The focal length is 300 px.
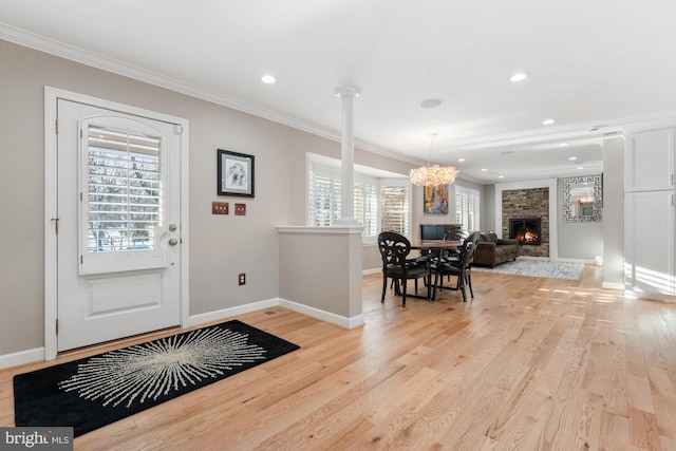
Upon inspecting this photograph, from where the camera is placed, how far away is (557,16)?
6.68ft

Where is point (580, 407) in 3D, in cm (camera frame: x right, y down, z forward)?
(138, 103, 171)

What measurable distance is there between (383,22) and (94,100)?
2.44 m

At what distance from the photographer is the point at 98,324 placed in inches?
102

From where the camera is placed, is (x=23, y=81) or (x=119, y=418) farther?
(x=23, y=81)

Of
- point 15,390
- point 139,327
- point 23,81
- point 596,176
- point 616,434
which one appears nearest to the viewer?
point 616,434

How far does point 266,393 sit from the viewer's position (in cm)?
188

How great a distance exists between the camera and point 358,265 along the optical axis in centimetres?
309

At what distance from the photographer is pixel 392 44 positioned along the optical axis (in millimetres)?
2389

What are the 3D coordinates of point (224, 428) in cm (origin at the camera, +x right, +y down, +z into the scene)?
(-59, 105, 156)

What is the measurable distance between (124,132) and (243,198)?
126 cm

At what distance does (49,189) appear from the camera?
235 cm

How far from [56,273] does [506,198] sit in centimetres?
1038

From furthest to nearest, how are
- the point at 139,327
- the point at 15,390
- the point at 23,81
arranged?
the point at 139,327, the point at 23,81, the point at 15,390

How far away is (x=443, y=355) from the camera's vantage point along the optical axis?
239cm

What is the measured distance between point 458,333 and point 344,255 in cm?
132

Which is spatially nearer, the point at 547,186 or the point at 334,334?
the point at 334,334

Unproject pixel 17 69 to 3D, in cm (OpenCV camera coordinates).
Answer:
(-238, -116, 224)

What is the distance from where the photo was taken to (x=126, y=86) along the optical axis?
2.71 meters

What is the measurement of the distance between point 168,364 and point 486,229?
980 centimetres

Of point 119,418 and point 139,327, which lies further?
point 139,327

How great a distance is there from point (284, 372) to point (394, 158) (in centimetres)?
491

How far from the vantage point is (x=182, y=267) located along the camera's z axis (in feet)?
9.93
